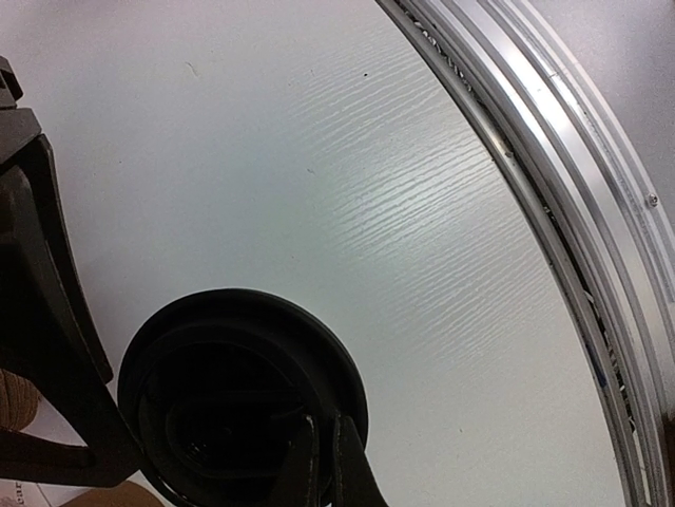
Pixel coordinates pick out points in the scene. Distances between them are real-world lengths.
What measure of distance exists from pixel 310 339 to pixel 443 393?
0.459 feet

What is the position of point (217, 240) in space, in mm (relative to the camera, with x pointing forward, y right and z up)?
(213, -67, 4)

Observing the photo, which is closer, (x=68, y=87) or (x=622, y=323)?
(x=622, y=323)

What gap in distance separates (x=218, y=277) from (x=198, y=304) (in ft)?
0.36

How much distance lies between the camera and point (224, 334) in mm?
96

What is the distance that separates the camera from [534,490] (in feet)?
0.63

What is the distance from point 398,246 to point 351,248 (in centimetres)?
2.8

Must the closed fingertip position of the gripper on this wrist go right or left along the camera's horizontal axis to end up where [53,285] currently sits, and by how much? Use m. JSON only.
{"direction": "left", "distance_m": 0.040}

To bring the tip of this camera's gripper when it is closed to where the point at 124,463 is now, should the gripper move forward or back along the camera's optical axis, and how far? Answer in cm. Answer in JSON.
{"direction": "back", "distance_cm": 2.5}

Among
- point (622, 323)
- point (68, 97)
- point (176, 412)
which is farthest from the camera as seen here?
point (68, 97)

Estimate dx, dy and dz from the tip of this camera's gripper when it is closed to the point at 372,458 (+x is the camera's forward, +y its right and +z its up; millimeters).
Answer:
(105, 29, -79)

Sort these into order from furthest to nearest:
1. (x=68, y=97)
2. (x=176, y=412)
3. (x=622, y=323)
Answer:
(x=68, y=97)
(x=622, y=323)
(x=176, y=412)

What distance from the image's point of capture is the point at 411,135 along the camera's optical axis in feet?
0.72

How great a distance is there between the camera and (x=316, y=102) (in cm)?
22.2

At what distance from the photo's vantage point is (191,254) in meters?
0.21

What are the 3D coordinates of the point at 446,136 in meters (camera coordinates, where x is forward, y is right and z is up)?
(0.218, 0.078, 0.072)

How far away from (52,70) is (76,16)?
0.06 meters

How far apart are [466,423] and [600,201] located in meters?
0.18

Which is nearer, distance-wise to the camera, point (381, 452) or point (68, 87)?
point (381, 452)

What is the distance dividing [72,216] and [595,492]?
0.46m

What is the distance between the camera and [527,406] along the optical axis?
7.83 inches

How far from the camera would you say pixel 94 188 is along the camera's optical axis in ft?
0.72

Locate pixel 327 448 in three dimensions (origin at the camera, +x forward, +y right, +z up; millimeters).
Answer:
(87, 0, -54)

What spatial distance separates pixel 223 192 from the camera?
0.22 metres

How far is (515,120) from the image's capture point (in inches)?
8.43

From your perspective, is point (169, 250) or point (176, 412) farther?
point (169, 250)

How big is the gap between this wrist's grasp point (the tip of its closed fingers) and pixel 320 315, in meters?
0.12
